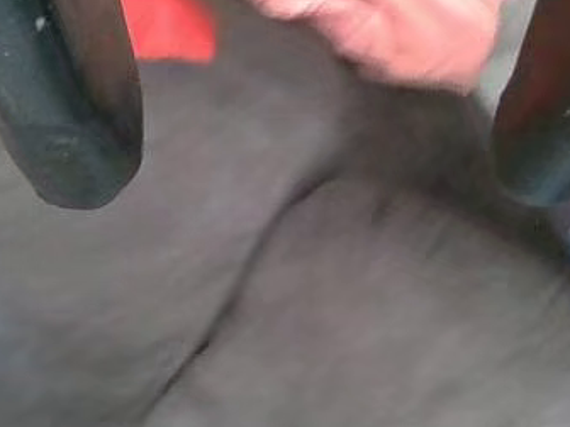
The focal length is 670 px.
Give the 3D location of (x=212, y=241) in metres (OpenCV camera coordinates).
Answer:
(-0.055, 0.021, 0.499)

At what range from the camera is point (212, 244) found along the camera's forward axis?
500 mm

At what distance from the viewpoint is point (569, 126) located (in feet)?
0.258

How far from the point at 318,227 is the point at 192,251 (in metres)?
0.110

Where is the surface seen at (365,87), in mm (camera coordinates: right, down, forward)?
(67, -108, 569)

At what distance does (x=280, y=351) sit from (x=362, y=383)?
0.062 metres

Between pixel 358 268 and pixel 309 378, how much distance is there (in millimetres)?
92

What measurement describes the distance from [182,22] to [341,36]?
10.76 inches

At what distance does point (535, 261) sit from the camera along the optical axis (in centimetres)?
45.4

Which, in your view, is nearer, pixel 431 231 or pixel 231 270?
pixel 431 231

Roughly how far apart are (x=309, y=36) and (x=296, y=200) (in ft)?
0.525

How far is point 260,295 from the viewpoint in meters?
0.479

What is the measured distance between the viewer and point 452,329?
1.354ft

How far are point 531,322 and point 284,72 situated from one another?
0.813 feet

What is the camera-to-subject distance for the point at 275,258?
0.466 meters

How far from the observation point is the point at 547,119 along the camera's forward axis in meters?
0.083

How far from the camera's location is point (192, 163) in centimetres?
46.4

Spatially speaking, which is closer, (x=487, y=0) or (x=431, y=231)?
(x=431, y=231)

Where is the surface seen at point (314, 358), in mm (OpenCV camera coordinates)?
(19, 97, 452)

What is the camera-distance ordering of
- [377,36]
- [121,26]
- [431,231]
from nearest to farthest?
[121,26] < [431,231] < [377,36]

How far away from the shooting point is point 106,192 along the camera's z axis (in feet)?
0.292

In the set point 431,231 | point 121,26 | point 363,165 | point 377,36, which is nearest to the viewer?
point 121,26

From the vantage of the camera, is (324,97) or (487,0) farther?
(487,0)
